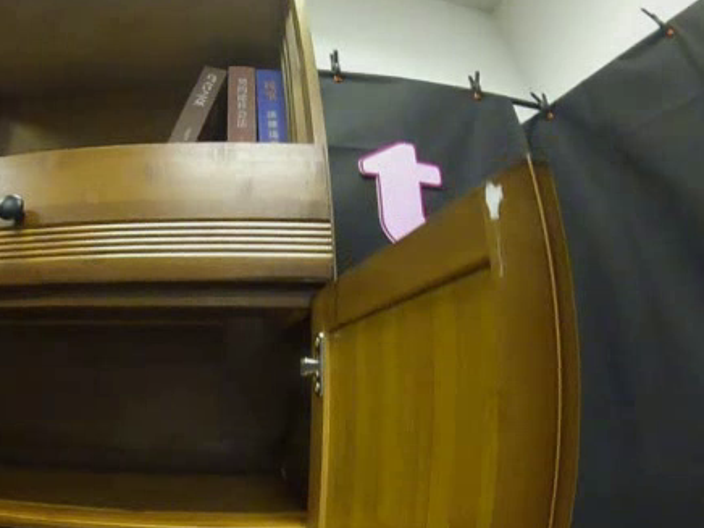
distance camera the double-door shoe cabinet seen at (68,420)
27.0 inches.
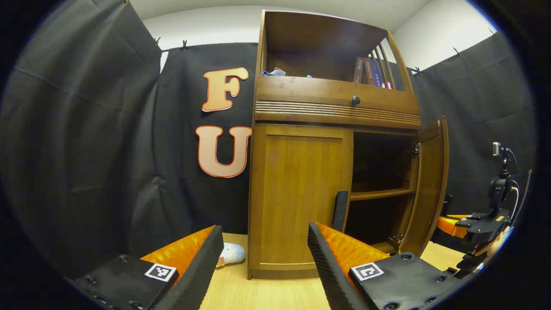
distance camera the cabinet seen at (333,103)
18.8 inches.
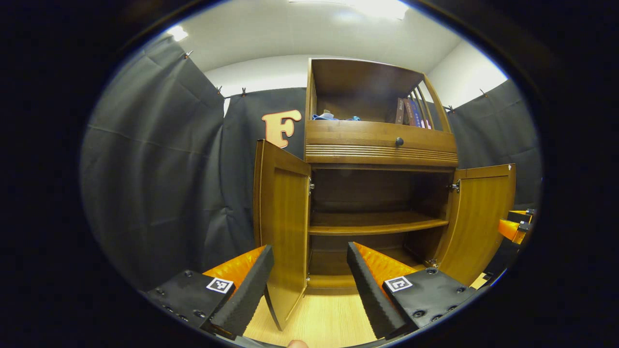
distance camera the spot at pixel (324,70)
23.3 inches.
